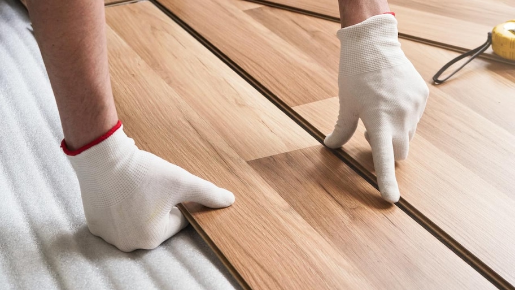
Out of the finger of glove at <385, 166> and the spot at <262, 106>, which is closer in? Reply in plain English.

The finger of glove at <385, 166>, it seems.

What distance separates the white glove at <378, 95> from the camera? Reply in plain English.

Estimated at 836 mm.

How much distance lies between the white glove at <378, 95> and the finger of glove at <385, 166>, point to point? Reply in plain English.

Around 76 mm, point to point.

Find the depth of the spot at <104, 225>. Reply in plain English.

Its depth is about 775 mm.

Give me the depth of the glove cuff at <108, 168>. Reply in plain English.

750 mm from the camera.

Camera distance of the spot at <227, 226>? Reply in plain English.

Looks like 798 mm.

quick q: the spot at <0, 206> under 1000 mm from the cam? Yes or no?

yes

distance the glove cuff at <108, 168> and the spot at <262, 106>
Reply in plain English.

roughly 295 mm

